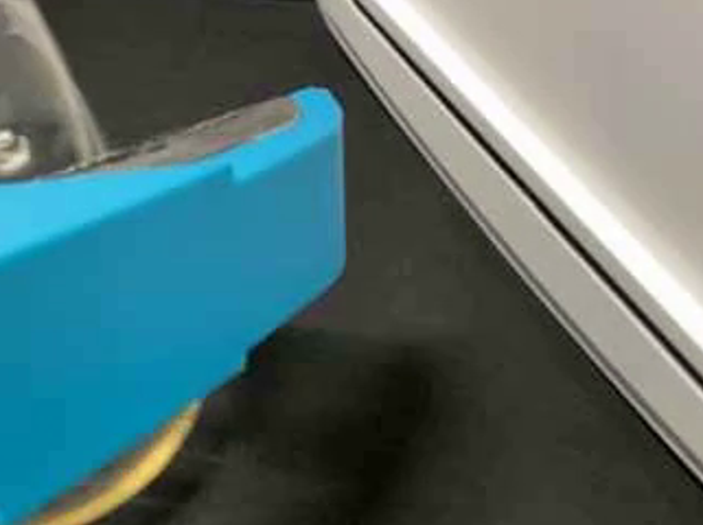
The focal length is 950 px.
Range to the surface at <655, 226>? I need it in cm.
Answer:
~19.8 cm.
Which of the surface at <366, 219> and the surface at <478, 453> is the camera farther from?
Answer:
The surface at <366, 219>.
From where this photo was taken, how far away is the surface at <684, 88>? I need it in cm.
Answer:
~18.2 cm.
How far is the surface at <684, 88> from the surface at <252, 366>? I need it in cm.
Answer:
~10.9 cm.
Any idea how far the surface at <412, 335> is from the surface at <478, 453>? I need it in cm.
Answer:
~3.5 cm.
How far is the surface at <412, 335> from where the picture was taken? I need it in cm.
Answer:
~22.8 cm.
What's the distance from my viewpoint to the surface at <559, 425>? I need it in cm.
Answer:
~21.2 cm.
